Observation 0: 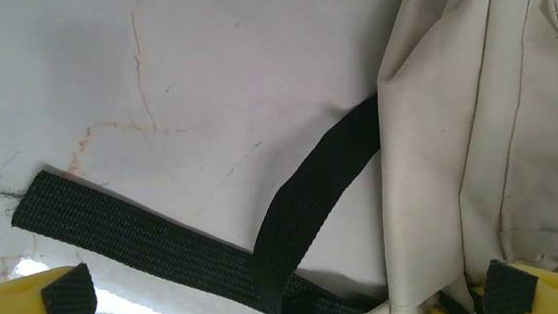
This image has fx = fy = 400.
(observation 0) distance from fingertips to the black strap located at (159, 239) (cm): 9.9
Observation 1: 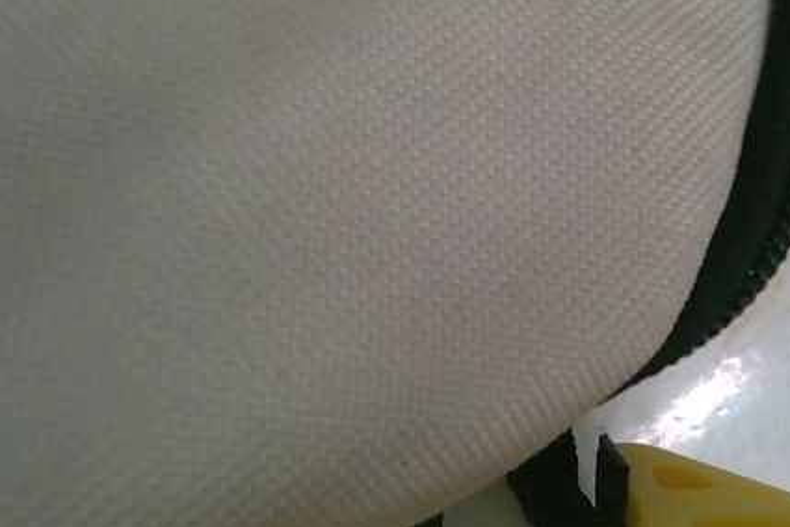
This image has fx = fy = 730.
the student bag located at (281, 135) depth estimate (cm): 6.2
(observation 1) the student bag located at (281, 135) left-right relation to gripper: left
